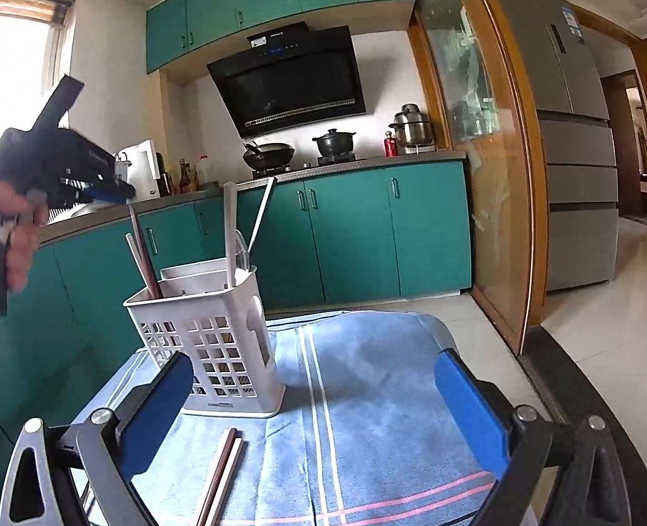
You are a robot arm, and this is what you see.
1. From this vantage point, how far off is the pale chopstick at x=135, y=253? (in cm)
30.4
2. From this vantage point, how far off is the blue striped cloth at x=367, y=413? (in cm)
27.2
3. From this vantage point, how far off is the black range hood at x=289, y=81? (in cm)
158.1
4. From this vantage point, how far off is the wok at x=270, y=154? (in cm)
160.2
